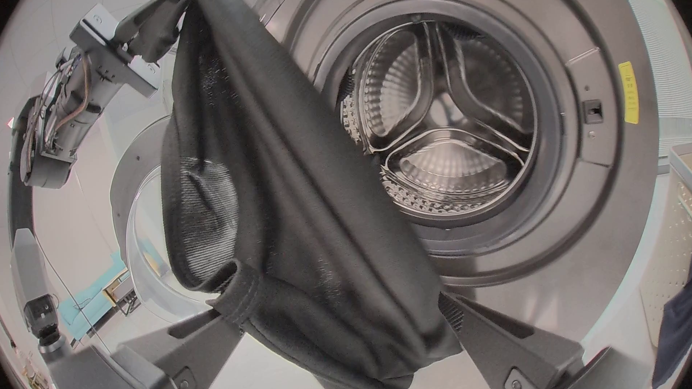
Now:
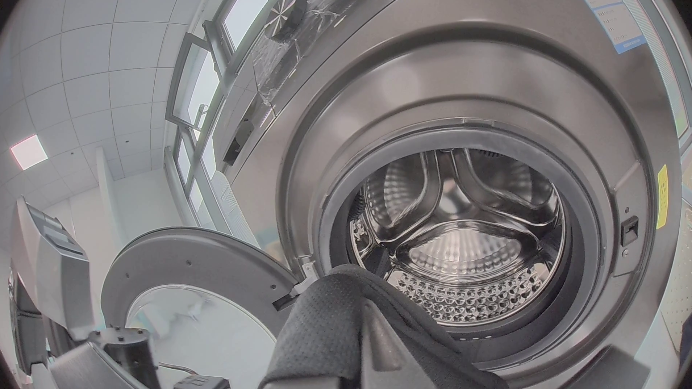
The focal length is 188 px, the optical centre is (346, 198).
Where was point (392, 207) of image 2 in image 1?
[387, 114]
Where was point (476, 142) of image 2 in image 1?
[437, 7]
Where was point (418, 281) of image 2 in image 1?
[404, 190]
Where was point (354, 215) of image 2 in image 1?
[343, 94]
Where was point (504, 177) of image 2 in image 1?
[496, 95]
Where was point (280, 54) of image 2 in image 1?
out of view
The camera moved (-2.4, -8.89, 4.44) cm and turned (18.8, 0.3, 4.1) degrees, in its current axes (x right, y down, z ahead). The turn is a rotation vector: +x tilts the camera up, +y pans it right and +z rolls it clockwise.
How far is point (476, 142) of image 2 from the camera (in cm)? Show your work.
Match in image 1: (437, 7)
Lens distortion: too large to triangulate
Estimated depth: about 11.4 cm
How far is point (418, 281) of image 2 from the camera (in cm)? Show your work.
Match in image 1: (404, 190)
Lens distortion: too large to triangulate
Estimated depth: about 47.3 cm
